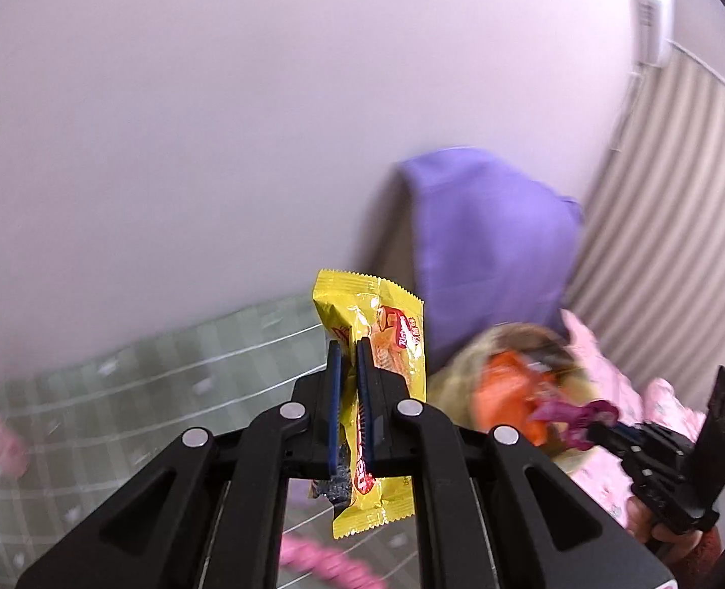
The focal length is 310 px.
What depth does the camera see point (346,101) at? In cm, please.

23.9 cm.

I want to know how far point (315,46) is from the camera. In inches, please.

7.2 in.

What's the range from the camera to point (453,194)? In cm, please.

35.4 cm.

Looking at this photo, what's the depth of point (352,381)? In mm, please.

114 mm.

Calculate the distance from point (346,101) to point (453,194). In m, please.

0.177 m.

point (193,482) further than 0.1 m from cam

Nope.

